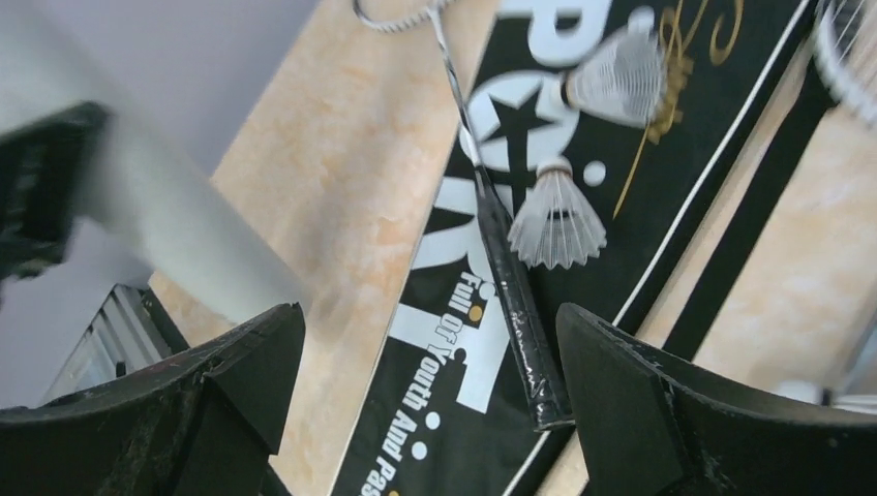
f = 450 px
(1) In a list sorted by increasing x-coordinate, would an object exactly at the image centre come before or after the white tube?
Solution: after
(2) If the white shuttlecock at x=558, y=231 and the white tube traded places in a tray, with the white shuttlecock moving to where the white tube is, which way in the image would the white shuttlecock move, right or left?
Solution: left
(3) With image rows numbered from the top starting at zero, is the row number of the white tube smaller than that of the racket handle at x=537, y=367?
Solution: yes
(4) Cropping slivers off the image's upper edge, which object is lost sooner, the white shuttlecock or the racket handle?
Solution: the white shuttlecock
